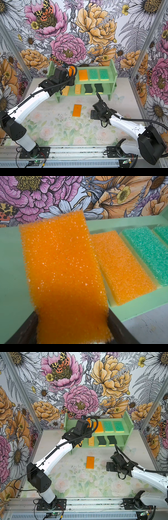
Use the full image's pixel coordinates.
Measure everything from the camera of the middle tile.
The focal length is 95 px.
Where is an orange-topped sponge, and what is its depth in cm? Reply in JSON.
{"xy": [122, 266], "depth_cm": 15.0}
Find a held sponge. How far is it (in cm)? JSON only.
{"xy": [62, 266], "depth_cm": 8.5}
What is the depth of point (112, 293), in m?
0.129
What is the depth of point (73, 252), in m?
0.087
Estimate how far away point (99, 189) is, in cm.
36.2
